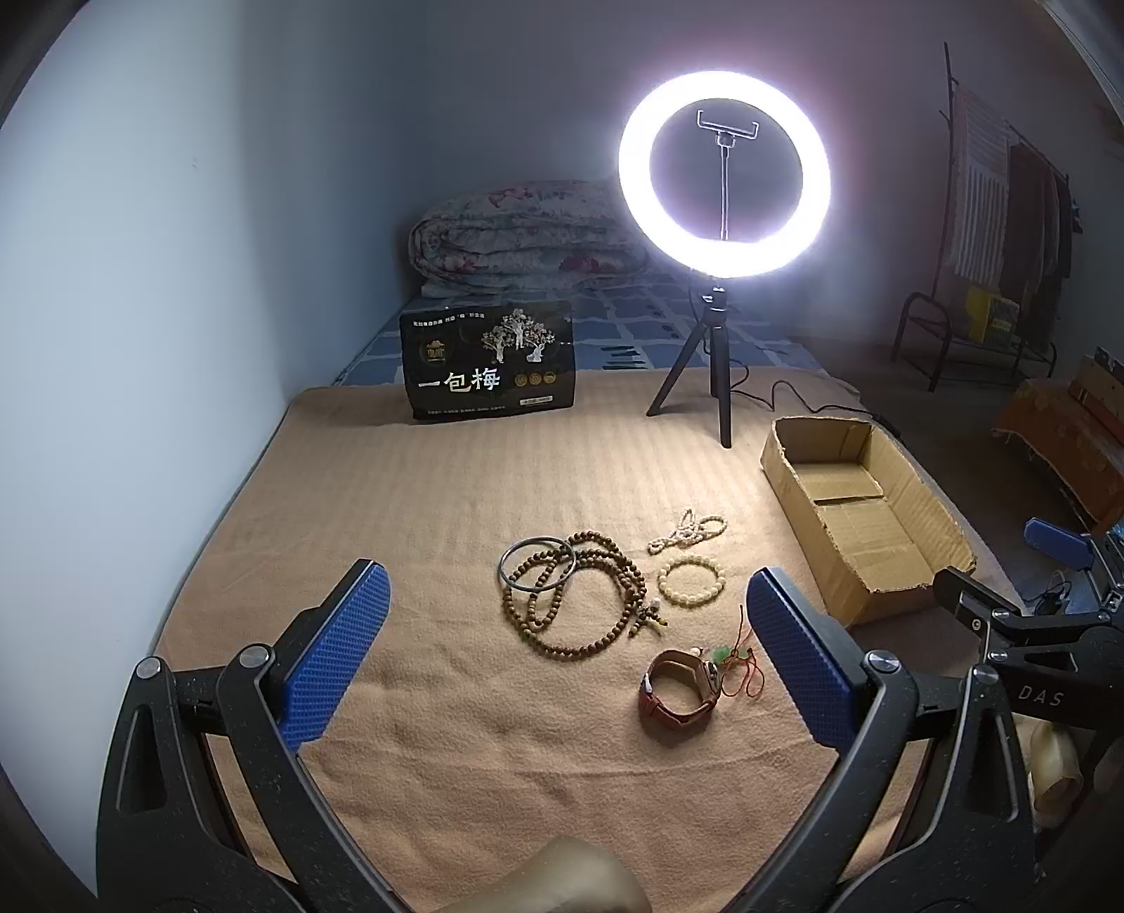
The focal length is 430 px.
Query: In pixel coordinates with the origin at the top-left and y increasing downward, which has the smaller y value: the black package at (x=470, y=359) or the wristwatch?
Result: the black package
Query: If the photo were flipped upside down, which of the black package or the wristwatch would end up nearer the bottom edge?
Result: the black package
Query: If you kept only the pixel columns with index above width / 2, would the part of the cardboard box at (x=876, y=534) still be visible?
Result: yes
Query: After a horizontal flip of the image, would the wristwatch sit on the left side of the black package?
Result: yes
